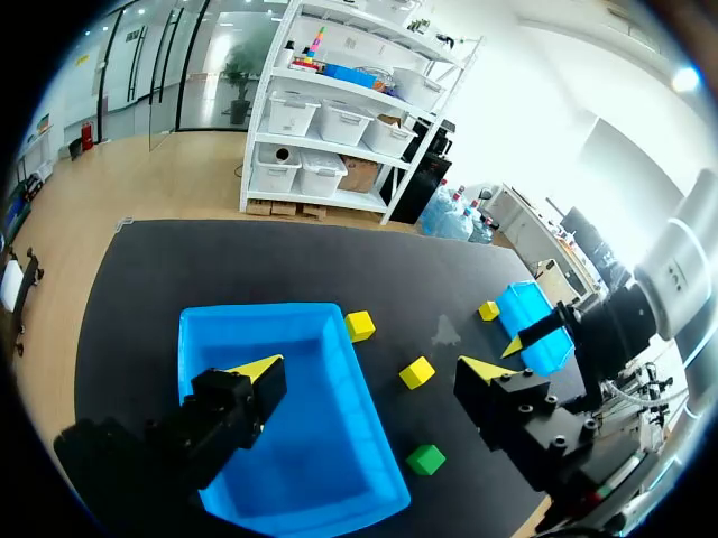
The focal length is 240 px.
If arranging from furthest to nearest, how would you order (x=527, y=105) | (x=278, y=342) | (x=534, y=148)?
1. (x=534, y=148)
2. (x=527, y=105)
3. (x=278, y=342)

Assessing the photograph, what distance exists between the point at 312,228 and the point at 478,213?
189.0 cm

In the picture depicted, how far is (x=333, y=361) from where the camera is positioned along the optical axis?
25.2 centimetres

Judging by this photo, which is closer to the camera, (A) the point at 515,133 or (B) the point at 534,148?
(A) the point at 515,133

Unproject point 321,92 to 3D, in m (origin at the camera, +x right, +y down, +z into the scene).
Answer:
(-0.346, -1.294, 1.294)

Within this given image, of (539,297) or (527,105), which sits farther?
(527,105)

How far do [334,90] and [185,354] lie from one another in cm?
180.5

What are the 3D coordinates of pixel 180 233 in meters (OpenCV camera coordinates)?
(-0.313, -0.066, 0.293)

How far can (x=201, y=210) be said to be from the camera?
126.3 cm

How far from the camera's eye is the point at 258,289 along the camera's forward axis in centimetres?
30.0

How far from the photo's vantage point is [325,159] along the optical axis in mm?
1462

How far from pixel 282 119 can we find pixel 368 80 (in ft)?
1.77

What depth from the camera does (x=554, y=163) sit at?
2514 mm

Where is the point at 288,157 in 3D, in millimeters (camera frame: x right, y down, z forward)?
(-484, -696, 1233)

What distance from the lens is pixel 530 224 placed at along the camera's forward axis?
8.663 feet

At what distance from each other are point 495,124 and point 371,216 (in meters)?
1.96

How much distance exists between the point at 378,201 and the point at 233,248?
1609 millimetres

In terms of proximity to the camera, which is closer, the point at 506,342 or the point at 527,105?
the point at 506,342

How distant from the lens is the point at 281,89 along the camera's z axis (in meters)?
1.18

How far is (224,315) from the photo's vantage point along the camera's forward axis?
7.66 inches

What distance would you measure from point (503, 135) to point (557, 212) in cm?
124.0

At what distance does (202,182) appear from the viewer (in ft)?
4.67

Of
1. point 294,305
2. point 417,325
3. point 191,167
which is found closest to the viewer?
point 294,305
